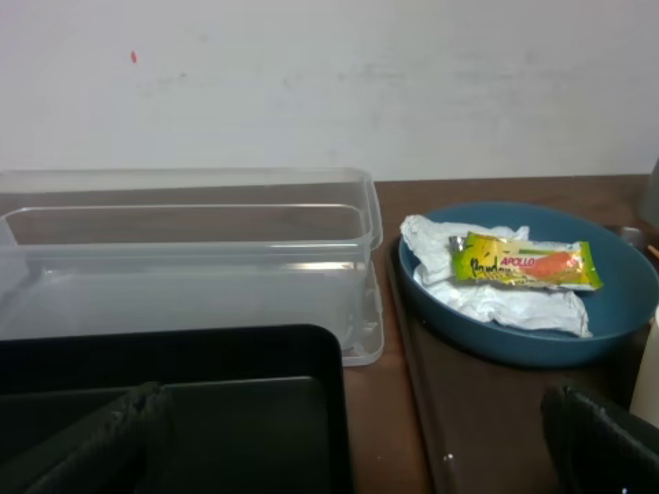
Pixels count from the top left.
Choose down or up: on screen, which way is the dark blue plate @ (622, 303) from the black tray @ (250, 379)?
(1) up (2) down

(1)

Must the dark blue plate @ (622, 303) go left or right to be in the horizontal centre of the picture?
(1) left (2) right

(1)

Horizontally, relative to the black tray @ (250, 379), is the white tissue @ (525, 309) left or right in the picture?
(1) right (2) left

(1)

